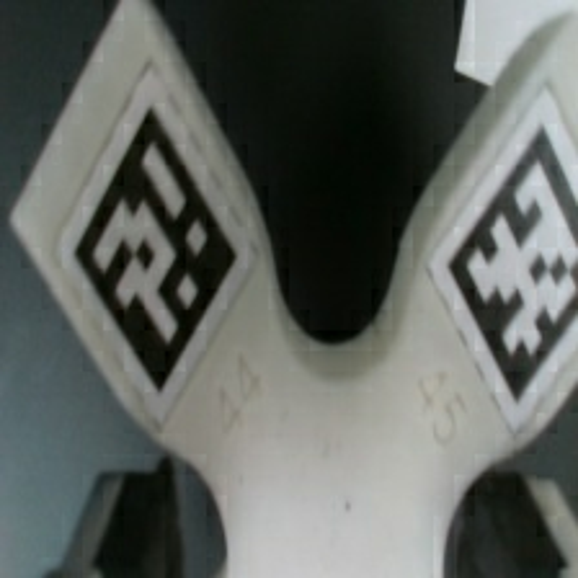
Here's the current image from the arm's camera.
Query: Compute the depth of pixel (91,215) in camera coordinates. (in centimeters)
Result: The camera is separated from pixel (91,215) by 7.0 centimeters.
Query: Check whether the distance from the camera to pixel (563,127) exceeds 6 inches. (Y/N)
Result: N
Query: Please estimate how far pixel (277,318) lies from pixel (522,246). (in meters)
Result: Straight-line distance, pixel (277,318) to pixel (522,246): 0.044 meters.
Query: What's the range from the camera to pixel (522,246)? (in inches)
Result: Pixel (522,246) lies at roughly 2.8 inches from the camera.
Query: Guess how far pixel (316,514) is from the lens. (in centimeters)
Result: The distance from the camera to pixel (316,514) is 7.7 centimeters.
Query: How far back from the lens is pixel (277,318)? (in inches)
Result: Pixel (277,318) sits 2.9 inches from the camera.
